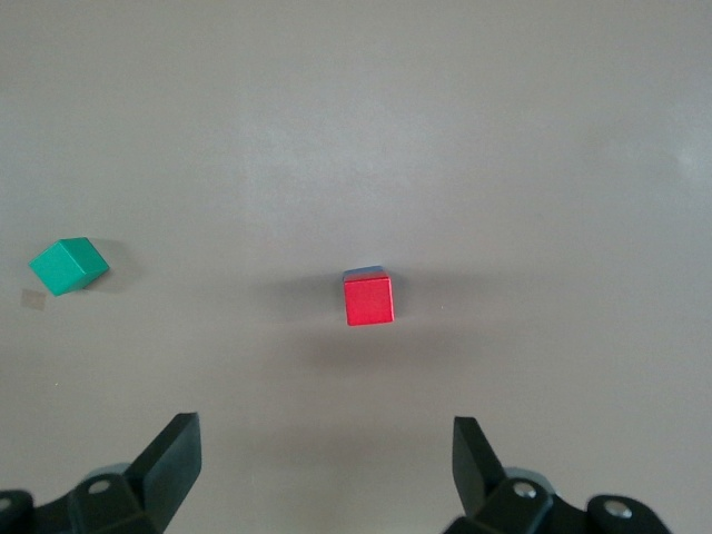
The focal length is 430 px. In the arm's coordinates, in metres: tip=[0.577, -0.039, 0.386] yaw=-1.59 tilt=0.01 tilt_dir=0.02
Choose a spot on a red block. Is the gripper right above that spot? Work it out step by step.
Red block: pixel (367, 286)
Where the gripper would land: (345, 295)
Gap right in the picture ~ 0.023 m
Gap up in the picture ~ 0.009 m
Picture right, in the arm's axes = (cos(yaw), sin(yaw)) = (cos(-1.59), sin(-1.59)) = (-0.019, -1.000)
Picture up, in the arm's axes = (-sin(yaw), cos(yaw)) = (1.000, -0.019)
Move = gap right * picture right + gap up * picture up = 0.023 * (-0.019, -1.000) + 0.009 * (1.000, -0.019) = (0.009, -0.023) m
New position = tip + move = (0.577, -0.039) + (0.009, -0.023) = (0.586, -0.062) m
Distance to move = sqrt(0.009**2 + (-0.023)**2) = 0.025 m
Lined up (within 0.02 m)? 0.025 >= 0.02, so no
